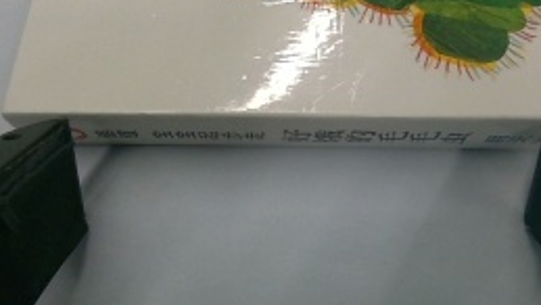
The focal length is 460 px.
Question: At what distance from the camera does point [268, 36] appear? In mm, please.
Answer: Roughly 84mm.

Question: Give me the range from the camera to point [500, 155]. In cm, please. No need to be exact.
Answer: Roughly 9cm.

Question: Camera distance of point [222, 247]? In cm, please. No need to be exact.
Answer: Roughly 10cm.

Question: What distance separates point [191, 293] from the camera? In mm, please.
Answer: Roughly 92mm.

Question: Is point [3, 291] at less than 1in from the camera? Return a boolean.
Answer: False

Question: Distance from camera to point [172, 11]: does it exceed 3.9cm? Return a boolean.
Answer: True

